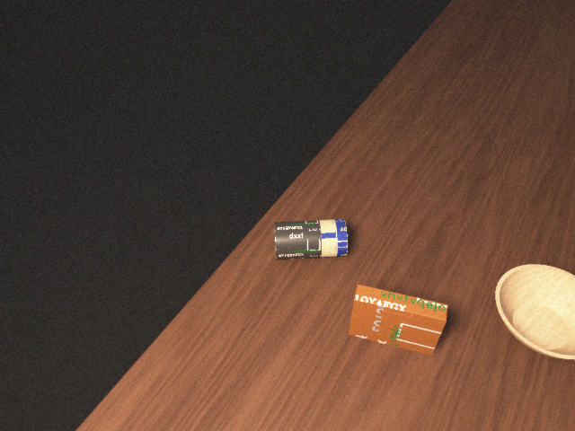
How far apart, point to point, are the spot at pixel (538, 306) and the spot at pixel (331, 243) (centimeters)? 17.2 cm
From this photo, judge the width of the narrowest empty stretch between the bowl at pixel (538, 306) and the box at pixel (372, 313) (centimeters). 4.4 cm
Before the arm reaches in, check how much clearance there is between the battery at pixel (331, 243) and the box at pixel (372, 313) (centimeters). 5.6 cm
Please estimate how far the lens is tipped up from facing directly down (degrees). 43°
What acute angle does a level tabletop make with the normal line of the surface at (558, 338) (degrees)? 90°
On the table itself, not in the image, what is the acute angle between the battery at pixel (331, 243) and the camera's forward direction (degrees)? 87°
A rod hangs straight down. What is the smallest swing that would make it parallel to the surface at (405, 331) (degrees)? 0°
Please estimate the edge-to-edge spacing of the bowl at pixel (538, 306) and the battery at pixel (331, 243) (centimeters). 11.9 cm
